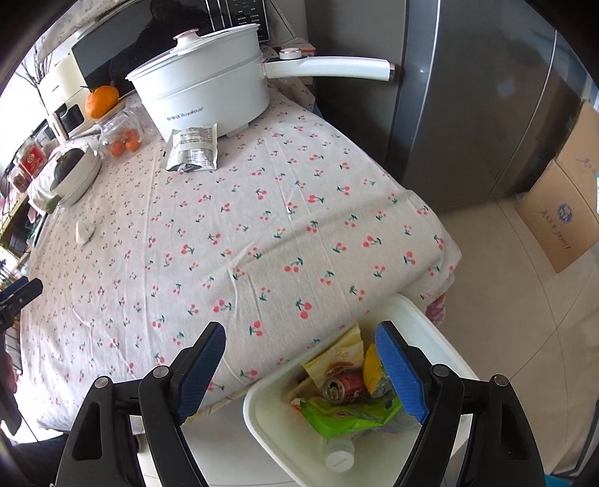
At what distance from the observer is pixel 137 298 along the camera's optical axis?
0.695 ft

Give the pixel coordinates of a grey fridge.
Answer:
[468,94]

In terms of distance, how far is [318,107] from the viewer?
0.672 m

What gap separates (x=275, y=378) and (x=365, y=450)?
0.262 m

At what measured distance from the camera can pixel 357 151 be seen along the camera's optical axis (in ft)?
0.896

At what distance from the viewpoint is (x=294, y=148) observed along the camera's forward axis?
11.37 inches

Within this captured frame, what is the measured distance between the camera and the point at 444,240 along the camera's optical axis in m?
0.209

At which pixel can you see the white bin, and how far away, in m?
[423, 318], 0.223 m

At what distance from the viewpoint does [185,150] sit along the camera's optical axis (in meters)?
0.266

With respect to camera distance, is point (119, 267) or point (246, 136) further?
point (246, 136)

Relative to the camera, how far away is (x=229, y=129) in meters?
0.305

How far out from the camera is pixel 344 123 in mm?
547

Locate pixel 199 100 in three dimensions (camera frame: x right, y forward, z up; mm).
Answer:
(-141, 238, 226)

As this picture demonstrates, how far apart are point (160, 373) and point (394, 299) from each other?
0.229 metres

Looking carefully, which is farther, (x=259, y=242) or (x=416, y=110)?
(x=416, y=110)

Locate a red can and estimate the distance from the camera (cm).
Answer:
(346, 388), 31.2 cm

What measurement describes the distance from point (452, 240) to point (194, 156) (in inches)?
13.96

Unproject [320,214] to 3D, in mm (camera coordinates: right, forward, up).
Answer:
(19, 223, 48)

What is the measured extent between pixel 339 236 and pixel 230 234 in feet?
0.372

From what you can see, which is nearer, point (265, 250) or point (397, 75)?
point (265, 250)
